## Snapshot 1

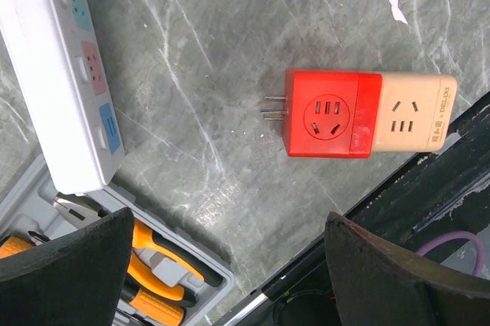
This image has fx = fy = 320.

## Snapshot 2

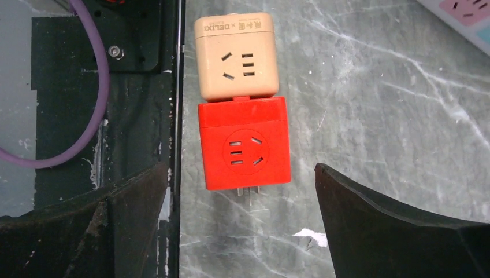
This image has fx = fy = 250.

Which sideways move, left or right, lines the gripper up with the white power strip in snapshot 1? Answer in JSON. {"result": "left"}
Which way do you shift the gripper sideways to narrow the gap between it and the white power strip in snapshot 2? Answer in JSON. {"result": "right"}
